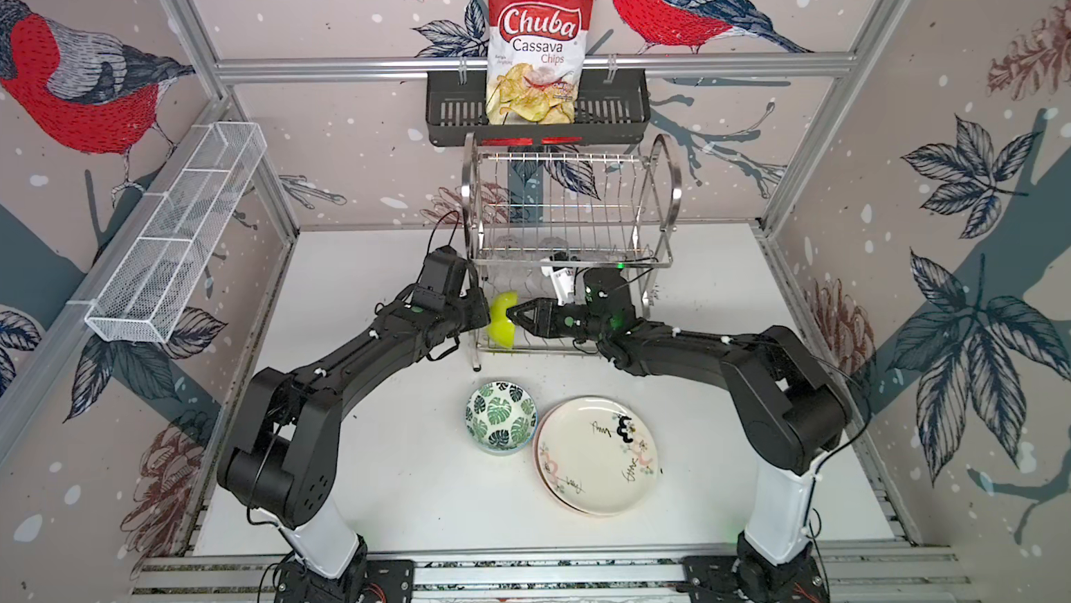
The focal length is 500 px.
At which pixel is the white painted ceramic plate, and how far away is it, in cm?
(596, 456), 84.5 cm
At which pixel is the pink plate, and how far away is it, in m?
(537, 466), 0.825 m
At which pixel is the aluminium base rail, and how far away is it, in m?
(646, 584), 0.755 m
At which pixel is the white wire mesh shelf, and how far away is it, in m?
(144, 299), 0.708 m
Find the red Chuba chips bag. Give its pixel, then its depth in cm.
(537, 28), 84.4 cm
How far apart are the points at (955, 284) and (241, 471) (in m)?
0.98
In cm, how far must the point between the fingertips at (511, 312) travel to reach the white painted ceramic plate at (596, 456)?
28.3
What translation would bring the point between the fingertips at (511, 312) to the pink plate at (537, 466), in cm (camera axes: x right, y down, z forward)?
4.2, 24.5, -8.8
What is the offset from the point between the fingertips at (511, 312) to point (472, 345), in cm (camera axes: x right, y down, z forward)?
-7.1, 6.1, 1.6
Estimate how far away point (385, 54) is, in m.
0.96
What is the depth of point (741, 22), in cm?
91.9
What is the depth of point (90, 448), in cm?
68.6
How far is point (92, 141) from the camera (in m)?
0.71
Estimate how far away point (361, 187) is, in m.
1.19
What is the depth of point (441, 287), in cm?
71.3
